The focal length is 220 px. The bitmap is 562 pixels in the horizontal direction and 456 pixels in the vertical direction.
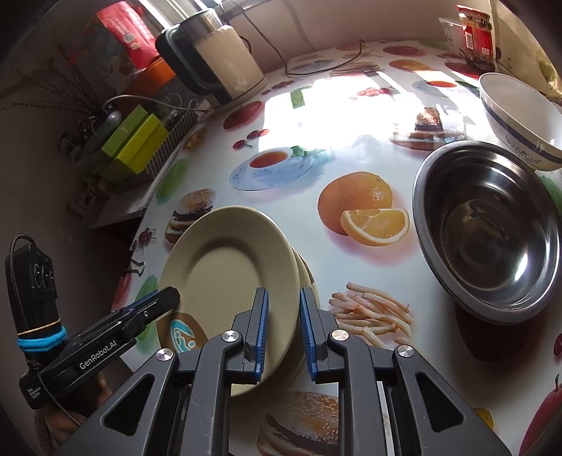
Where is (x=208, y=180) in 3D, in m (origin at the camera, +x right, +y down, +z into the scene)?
(-0.104, -0.082, 0.289)

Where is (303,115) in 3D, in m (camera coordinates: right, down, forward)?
(0.031, -0.172, 0.265)

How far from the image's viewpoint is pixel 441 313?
10.7cm

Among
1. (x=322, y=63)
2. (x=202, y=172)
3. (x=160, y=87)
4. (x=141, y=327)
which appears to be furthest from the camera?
(x=160, y=87)

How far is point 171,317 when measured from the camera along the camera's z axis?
0.17m

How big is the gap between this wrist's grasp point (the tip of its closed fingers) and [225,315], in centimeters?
5.2

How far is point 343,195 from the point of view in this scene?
180 millimetres

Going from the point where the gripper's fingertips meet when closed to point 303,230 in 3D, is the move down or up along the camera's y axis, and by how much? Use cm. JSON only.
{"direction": "up", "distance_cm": 4.3}

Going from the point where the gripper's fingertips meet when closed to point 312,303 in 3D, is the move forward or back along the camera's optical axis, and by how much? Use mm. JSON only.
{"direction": "back", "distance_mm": 26}

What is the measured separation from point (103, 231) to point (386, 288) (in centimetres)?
111.3

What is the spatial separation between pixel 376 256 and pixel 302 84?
34.7 cm

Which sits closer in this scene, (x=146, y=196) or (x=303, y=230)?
(x=303, y=230)

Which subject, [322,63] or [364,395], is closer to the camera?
[364,395]

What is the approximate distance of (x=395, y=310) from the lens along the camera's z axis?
0.12 meters

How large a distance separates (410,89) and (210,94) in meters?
0.36

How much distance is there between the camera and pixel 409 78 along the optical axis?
0.22 m

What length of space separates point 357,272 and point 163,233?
0.27 meters

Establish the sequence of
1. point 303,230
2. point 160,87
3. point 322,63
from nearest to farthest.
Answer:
point 303,230
point 322,63
point 160,87

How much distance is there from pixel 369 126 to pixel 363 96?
0.08m

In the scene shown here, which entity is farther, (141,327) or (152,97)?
(152,97)

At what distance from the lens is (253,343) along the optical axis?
78mm

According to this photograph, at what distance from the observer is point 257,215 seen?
15.3cm

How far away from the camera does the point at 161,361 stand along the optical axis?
0.200 feet

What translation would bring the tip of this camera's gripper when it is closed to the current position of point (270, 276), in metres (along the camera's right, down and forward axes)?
(-0.008, -0.012, 0.007)

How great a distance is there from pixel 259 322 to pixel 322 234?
100 mm

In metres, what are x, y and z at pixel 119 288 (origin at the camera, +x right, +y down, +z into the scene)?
(-0.284, 0.088, 0.296)

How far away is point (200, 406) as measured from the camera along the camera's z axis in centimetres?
4.4
